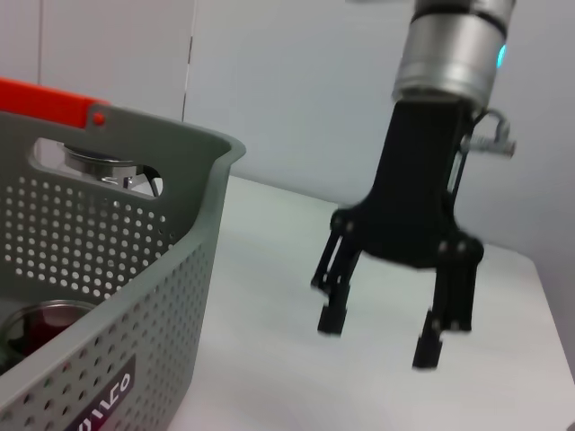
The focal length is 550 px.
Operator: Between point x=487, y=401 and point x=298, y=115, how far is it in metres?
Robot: About 0.547 m.
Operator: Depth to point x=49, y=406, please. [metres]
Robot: About 0.207 m.
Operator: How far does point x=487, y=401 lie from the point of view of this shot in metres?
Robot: About 0.475 m.
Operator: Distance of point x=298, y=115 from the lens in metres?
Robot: About 0.888 m.
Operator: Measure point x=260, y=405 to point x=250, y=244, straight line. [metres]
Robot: About 0.291 m.
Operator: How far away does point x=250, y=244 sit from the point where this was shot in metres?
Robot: About 0.687 m.
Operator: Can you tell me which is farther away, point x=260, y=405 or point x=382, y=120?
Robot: Point x=382, y=120.
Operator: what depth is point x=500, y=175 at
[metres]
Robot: About 0.831 m.
